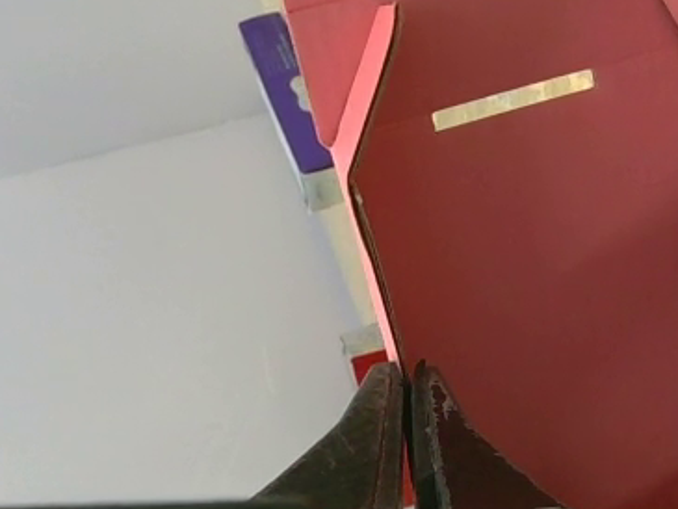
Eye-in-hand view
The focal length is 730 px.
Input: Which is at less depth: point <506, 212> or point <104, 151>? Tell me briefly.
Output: Point <506, 212>.
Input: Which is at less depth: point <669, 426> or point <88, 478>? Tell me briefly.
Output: Point <669, 426>.
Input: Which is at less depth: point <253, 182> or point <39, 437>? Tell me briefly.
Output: Point <39, 437>.
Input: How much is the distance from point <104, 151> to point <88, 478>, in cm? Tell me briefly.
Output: Around 41 cm.
